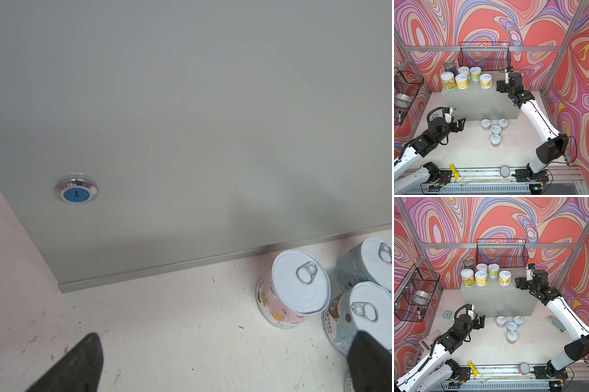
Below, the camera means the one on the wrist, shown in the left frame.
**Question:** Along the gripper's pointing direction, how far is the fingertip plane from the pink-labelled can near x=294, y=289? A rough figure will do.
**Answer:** 17 centimetres or so.

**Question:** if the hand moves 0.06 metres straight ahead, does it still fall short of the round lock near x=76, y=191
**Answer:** Yep

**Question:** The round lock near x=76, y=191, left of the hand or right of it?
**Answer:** That's left.

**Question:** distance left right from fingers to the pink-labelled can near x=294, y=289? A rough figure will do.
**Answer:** Around 8 centimetres to the right.

